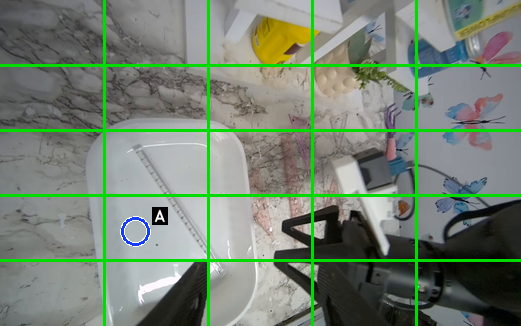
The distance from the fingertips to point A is 0.216m.
